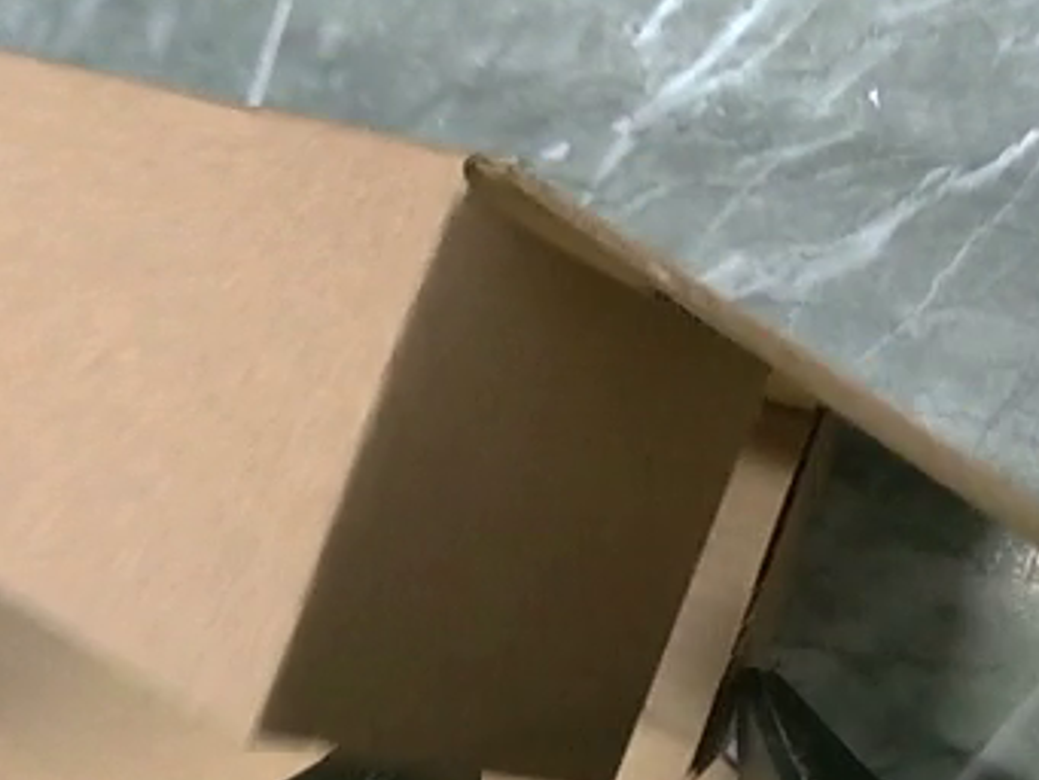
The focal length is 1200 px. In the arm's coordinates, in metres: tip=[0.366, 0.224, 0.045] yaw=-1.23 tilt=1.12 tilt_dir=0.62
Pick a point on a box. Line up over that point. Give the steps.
Box: pixel (272, 437)
Spot straight below the gripper: (601, 699)
Error right in the picture ≈ 0.007 m (measured in the arm's xy plane; from this camera angle, the point appears left of the landing spot)
Error up in the picture ≈ 0.018 m
Picture right, in the arm's axes = (cos(yaw), sin(yaw)) = (cos(-1.23), sin(-1.23)) = (0.334, -0.942)
Picture up, in the arm's axes = (-sin(yaw), cos(yaw)) = (0.942, 0.334)
Move = error right × picture right + error up × picture up = 0.007 × (0.334, -0.942) + 0.018 × (0.942, 0.334) = (0.019, -0.001) m
Goal = tip + move = (0.366, 0.224) + (0.019, -0.001) = (0.385, 0.223) m
Distance to move = √(0.019² + (-0.001)²) = 0.019 m
Lined up already (within 0.02 m)? 0.019 < 0.02, so yes
